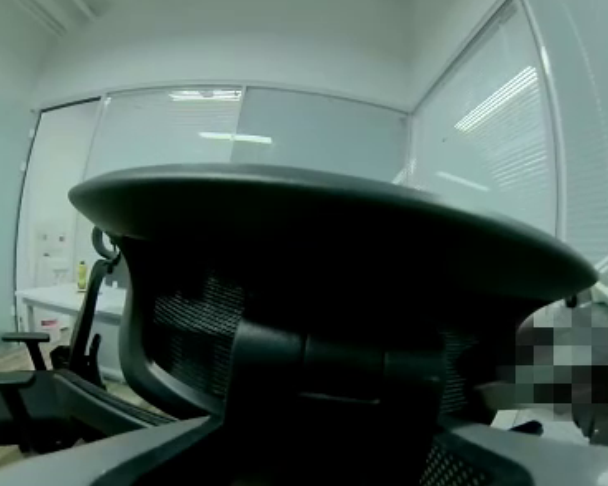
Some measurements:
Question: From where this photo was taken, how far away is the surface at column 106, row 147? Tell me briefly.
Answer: The camera is 5.8 feet from the surface at column 106, row 147.

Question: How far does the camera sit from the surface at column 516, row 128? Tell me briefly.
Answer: It's 2.6 feet away.

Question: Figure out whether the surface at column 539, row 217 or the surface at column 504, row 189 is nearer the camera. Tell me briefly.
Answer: I'd say the surface at column 539, row 217.

